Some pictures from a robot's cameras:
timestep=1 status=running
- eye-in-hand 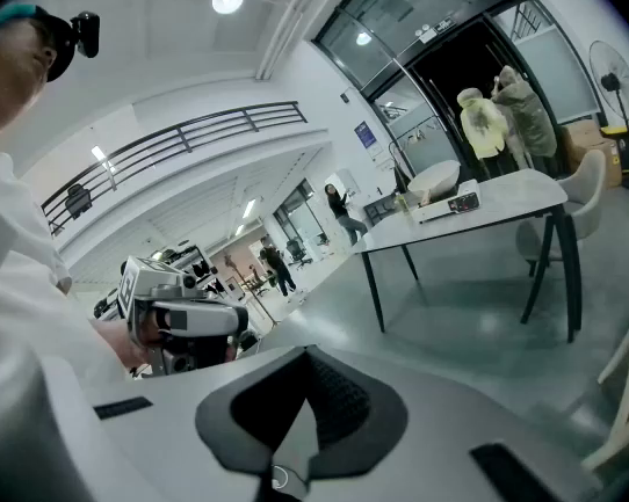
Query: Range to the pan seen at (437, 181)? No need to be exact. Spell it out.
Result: Seventy-four centimetres
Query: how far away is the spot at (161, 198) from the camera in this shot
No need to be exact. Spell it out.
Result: One hundred ninety-eight centimetres
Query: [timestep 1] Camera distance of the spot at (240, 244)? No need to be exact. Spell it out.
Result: Four hundred fifty centimetres
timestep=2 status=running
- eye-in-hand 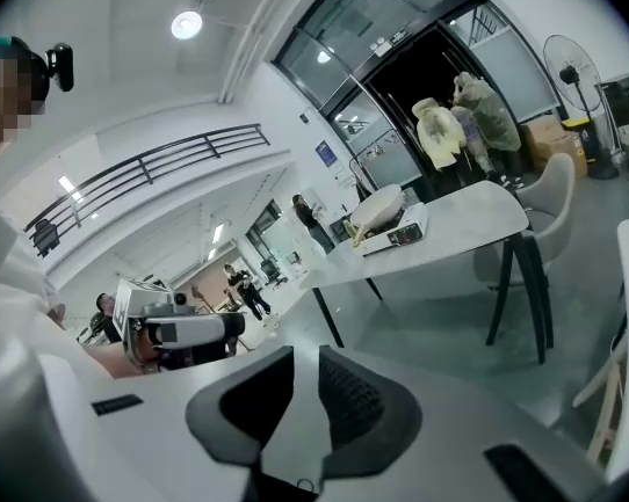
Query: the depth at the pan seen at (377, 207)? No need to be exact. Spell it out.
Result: Eighty centimetres
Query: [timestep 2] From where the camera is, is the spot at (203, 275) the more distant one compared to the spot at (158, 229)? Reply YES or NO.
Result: YES
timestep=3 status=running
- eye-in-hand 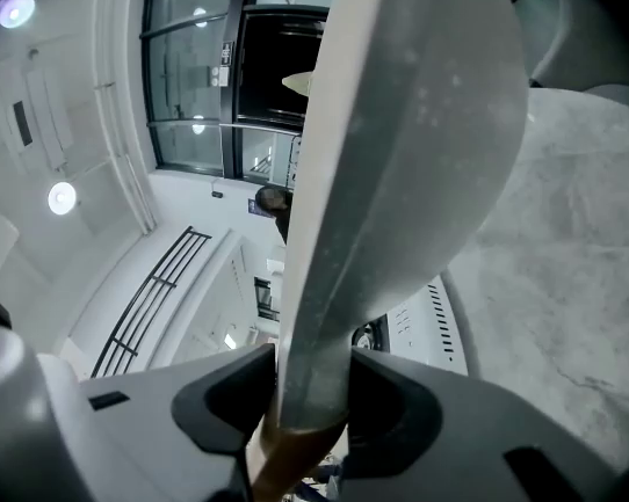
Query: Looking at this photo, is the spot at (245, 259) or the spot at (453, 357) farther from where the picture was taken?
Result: The spot at (245, 259)
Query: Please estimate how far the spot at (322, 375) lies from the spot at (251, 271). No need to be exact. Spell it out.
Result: Four hundred fifteen centimetres
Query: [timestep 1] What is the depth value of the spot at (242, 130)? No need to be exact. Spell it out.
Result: Two hundred sixty-nine centimetres
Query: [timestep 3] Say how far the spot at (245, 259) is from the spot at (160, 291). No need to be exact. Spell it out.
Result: One hundred eighty-two centimetres
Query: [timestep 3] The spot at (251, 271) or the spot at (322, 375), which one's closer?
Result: The spot at (322, 375)
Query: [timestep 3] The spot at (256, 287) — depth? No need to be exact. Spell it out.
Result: Four hundred twenty-five centimetres
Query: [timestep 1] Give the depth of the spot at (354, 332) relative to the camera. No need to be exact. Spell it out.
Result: One hundred fifty-four centimetres
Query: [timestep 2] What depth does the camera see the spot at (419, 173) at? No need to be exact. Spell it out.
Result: Two hundred forty-nine centimetres
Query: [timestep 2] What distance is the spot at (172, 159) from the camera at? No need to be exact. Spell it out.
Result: Two hundred twenty-seven centimetres
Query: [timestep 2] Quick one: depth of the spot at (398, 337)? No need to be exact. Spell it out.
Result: One hundred seventeen centimetres
